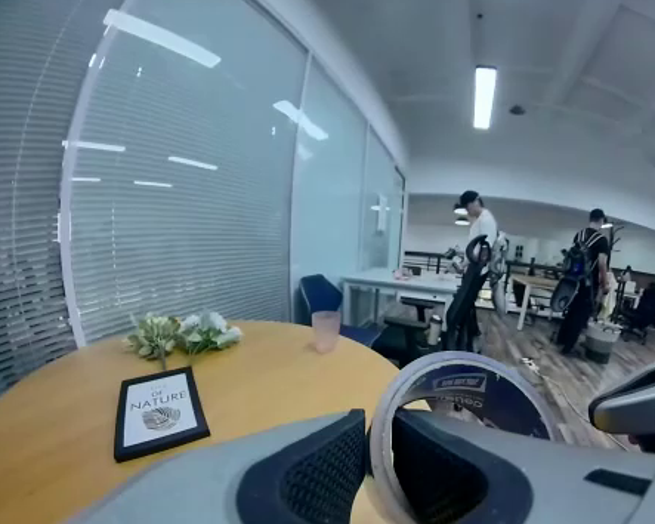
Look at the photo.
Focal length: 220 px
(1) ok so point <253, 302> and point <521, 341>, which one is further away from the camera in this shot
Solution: Point <521, 341>.
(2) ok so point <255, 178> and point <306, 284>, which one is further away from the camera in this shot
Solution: Point <306, 284>.
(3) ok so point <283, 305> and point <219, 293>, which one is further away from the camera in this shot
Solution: Point <283, 305>.
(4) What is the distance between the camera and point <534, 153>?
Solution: 2.70 m.
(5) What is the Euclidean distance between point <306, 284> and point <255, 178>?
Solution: 0.71 m.
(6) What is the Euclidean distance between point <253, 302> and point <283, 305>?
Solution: 0.24 m.
